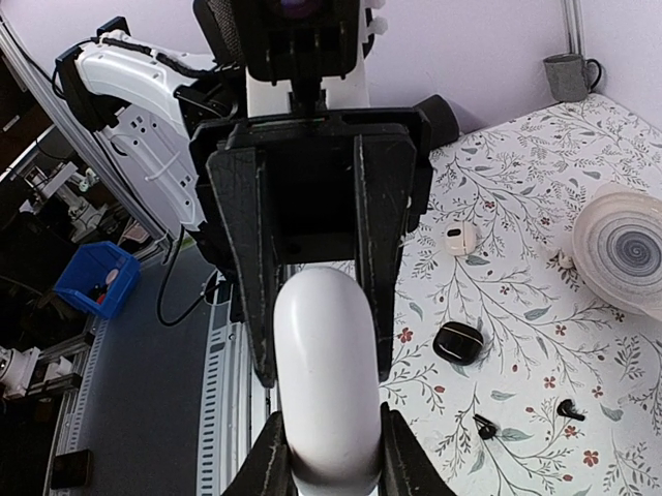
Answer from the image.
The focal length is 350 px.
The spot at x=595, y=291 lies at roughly 12.6 inches from the camera.
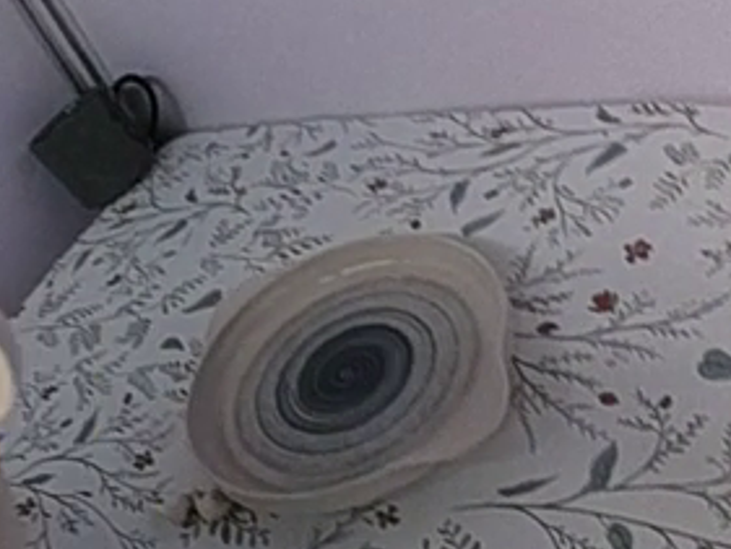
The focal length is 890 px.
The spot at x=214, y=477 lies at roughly 16.9 inches from the camera.
